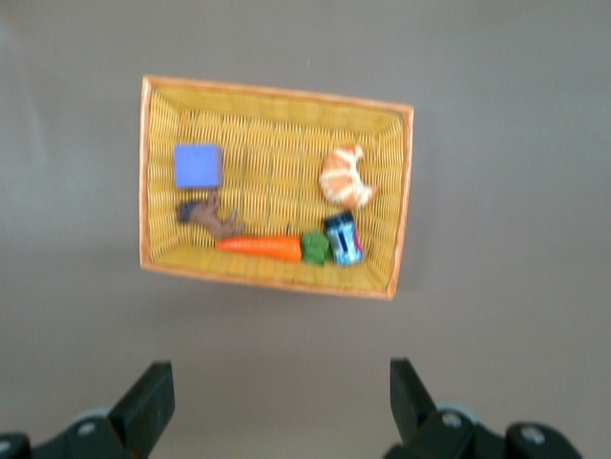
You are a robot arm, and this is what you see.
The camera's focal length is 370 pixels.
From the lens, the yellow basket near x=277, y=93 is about 52.6 cm away.
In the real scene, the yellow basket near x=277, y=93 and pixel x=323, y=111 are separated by 7.4 cm, point to point.
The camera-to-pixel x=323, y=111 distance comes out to 55.2 cm.
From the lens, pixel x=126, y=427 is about 11.2 cm away.
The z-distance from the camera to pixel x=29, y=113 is 60.0 cm.
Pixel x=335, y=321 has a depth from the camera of 62.9 cm.
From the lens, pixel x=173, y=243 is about 60.4 cm away.
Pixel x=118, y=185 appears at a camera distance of 61.1 cm.
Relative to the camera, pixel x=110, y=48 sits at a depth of 58.8 cm.
